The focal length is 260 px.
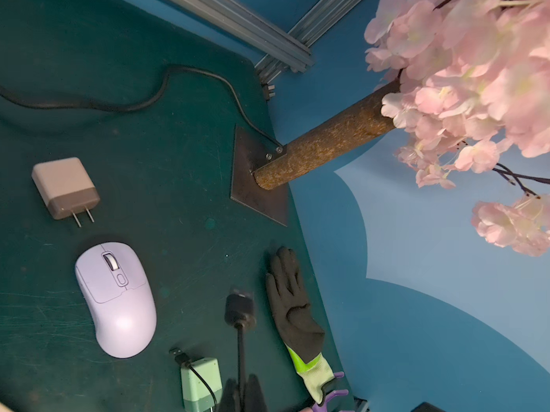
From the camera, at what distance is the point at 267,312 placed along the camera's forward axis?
1.324 ft

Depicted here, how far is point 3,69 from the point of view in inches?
9.11

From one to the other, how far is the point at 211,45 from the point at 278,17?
0.416 feet

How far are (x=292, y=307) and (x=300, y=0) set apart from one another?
19.24 inches

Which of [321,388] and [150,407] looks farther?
[321,388]

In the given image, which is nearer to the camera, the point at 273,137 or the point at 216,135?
the point at 216,135

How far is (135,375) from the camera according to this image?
240 mm

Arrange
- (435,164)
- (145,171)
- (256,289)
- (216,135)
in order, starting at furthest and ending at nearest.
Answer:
1. (216,135)
2. (256,289)
3. (435,164)
4. (145,171)

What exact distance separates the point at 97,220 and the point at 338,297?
47.9 cm

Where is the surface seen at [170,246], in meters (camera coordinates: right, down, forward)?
(-0.132, 0.048, 0.311)

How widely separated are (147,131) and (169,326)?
231mm

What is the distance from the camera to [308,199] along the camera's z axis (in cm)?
58.9

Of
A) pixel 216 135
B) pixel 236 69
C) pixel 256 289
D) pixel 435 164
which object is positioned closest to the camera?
pixel 435 164

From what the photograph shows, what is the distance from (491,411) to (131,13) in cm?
79.2

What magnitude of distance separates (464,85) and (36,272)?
34.6 centimetres

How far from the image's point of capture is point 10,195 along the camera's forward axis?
0.21 m

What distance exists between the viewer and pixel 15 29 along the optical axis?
25.0 centimetres

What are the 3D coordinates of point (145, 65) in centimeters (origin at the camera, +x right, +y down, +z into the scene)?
(-18.1, -18.0, 36.0)

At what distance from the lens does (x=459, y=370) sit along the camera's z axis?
1.536 feet

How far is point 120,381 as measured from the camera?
0.747 feet

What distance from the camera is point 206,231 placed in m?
0.36

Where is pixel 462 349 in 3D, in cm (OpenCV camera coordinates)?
(30.9, 22.6, 46.5)
